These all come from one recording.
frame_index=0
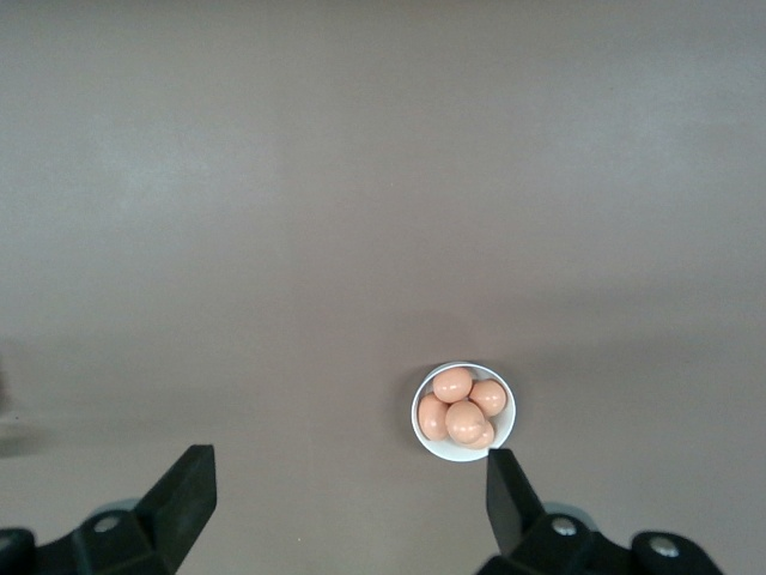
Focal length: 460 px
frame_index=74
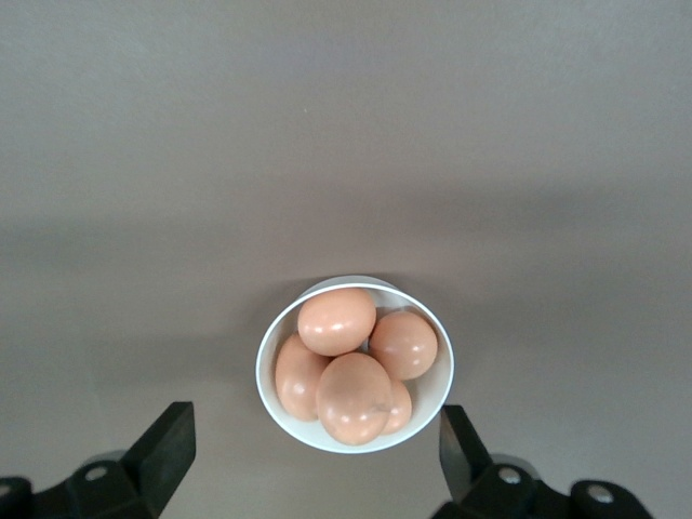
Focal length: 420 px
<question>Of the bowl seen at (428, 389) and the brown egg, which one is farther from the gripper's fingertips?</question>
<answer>The bowl</answer>
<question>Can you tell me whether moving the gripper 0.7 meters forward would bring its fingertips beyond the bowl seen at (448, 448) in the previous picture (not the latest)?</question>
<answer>Yes</answer>
